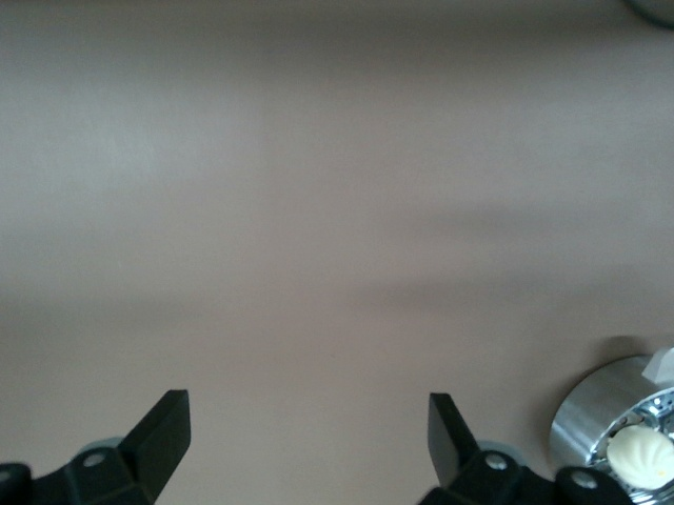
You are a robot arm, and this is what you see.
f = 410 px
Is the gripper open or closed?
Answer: Open
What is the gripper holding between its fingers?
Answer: Nothing
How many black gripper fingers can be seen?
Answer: Two
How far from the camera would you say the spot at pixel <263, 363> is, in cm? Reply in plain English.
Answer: The depth is 51.8 centimetres.
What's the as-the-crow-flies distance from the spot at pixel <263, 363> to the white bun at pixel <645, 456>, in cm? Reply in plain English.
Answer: approx 50.3 centimetres
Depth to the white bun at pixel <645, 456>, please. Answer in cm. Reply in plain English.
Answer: 51.9 centimetres.
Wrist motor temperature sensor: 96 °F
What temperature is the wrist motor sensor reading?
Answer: The wrist motor sensor reads 96 °F.
